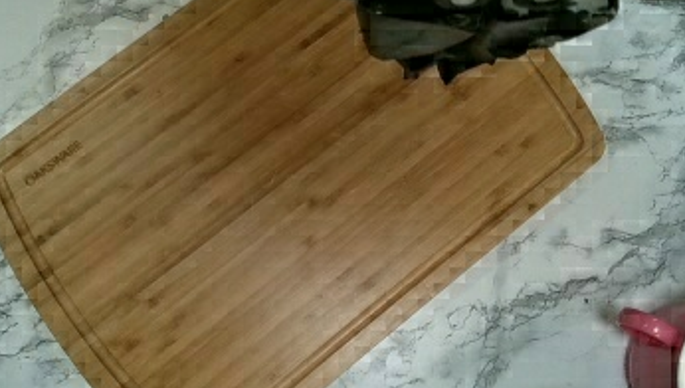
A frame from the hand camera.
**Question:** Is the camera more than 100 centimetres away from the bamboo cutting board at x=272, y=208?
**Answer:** no

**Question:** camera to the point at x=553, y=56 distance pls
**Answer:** 48.0 centimetres

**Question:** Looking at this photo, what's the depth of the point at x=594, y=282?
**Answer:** 46.1 centimetres

